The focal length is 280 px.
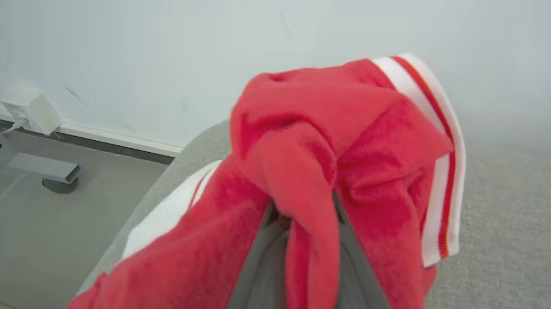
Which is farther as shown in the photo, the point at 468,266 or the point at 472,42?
the point at 472,42

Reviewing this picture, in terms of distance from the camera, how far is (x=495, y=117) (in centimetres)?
32.5

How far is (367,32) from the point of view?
313 mm

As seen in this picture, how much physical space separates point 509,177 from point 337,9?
23.9 centimetres

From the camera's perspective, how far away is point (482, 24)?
0.848ft

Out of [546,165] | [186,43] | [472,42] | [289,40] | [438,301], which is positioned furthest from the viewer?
[186,43]

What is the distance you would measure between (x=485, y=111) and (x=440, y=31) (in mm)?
123

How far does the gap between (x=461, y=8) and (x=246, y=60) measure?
0.277 metres

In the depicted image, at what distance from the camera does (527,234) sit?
151mm

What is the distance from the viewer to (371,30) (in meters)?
0.310

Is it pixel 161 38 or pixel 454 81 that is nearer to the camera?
pixel 454 81

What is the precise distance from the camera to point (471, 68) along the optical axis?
0.294 meters

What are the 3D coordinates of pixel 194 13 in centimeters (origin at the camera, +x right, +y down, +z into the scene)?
(-11.4, -19.8, 39.3)

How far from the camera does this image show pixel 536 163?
191 millimetres

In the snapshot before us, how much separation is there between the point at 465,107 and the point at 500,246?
0.240 metres

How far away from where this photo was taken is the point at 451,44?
0.285 m

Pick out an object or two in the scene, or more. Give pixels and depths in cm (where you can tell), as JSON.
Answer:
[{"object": "grey table", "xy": [534, 238], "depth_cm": 14.9}, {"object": "red garment", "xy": [333, 129]}]

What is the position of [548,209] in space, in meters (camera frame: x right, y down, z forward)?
(0.171, 0.035, 0.161)
